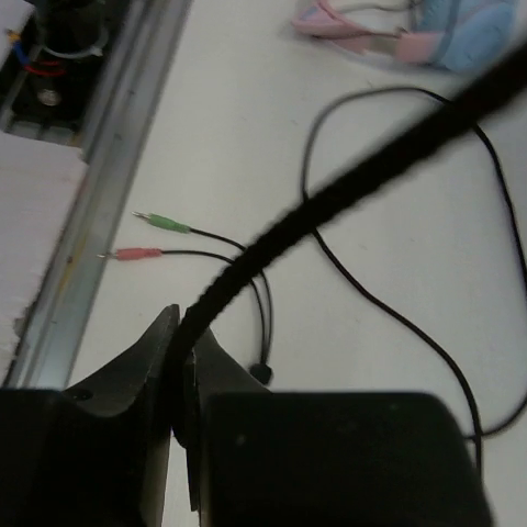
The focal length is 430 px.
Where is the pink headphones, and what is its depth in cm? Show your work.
Pixel: (467, 46)
Edge pixels: (312, 35), (508, 35)
Size in the image = 508 - 312 = 196 px
True size ≈ 19.2 cm
Distance = focal length × true size / size in the image = 430 × 19.2 / 196 = 42.1 cm
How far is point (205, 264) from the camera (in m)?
0.334
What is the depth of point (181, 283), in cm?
32.6
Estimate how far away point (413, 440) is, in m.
0.031
